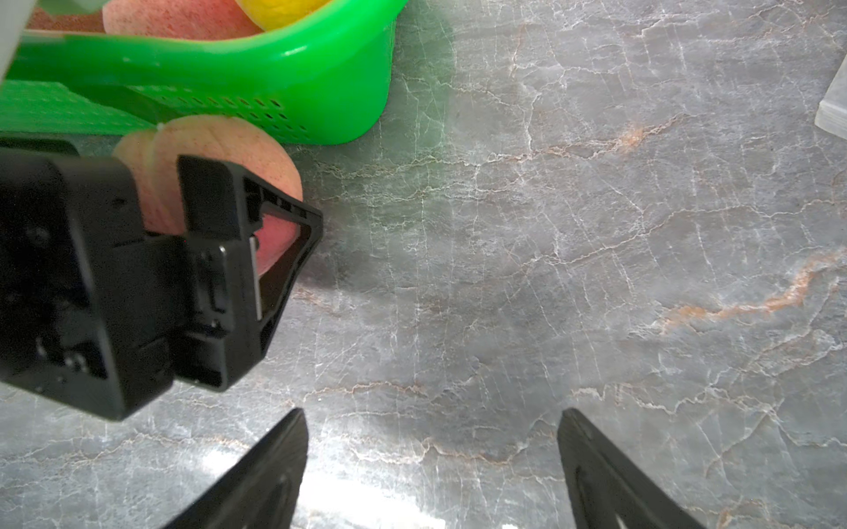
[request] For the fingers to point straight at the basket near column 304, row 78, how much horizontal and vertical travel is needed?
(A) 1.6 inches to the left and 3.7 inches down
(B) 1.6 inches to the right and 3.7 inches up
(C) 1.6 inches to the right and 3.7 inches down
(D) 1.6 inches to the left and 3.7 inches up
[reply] (D) 1.6 inches to the left and 3.7 inches up
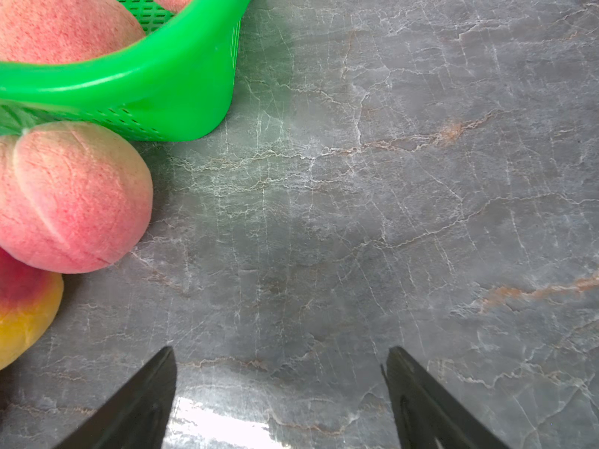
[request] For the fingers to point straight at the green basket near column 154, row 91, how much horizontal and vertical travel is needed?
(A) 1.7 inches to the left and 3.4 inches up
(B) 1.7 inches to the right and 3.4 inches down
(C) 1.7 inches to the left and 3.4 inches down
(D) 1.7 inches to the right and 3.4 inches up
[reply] (A) 1.7 inches to the left and 3.4 inches up
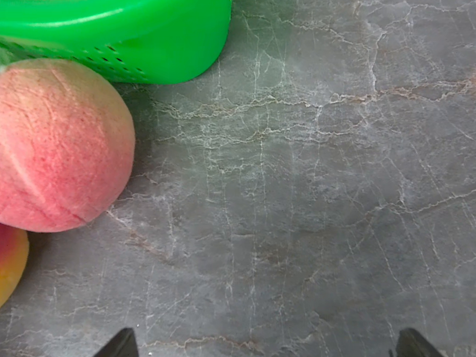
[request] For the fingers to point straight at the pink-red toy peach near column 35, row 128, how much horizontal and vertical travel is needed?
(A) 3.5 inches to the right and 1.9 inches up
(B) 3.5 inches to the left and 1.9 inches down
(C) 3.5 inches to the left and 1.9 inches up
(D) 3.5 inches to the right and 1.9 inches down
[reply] (C) 3.5 inches to the left and 1.9 inches up
